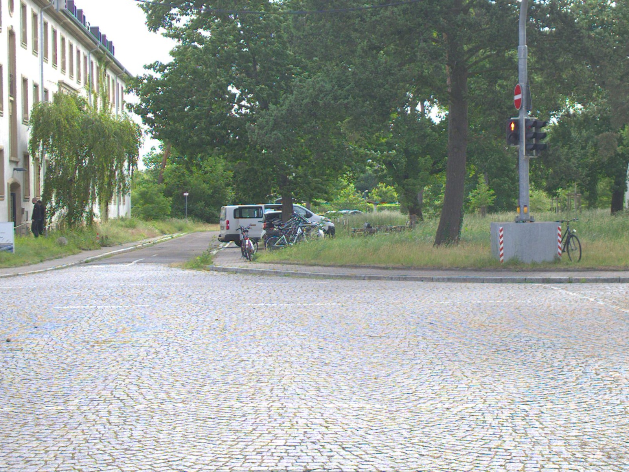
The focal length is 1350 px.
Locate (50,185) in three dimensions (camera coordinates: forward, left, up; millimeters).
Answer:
(65398, 12828, 2427)

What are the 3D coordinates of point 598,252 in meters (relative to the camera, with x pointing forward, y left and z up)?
(36.44, -7.68, -0.44)

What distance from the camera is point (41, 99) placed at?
206ft

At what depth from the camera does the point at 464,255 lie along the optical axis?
31.8m

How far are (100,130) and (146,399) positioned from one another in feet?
168

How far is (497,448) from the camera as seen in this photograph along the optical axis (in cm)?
852

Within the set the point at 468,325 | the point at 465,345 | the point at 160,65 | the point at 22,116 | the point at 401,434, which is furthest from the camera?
the point at 22,116

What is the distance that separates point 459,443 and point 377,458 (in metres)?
0.76

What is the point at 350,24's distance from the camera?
37.9m

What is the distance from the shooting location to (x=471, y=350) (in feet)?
47.2

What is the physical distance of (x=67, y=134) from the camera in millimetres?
60246

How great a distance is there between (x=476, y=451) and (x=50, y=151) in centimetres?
5594

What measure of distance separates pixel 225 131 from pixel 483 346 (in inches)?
1410

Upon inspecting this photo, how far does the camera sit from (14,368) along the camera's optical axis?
12973mm

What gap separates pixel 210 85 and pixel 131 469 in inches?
1779

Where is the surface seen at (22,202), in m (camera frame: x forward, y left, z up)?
(57.57, 12.49, 1.42)

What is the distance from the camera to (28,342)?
50.8 ft

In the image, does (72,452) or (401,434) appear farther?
(401,434)

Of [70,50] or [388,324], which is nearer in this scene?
[388,324]

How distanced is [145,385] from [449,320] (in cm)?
751

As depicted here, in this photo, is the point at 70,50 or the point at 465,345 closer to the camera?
the point at 465,345

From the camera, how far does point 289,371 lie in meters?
12.4

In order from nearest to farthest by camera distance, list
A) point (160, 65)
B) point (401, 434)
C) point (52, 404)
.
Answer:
1. point (401, 434)
2. point (52, 404)
3. point (160, 65)
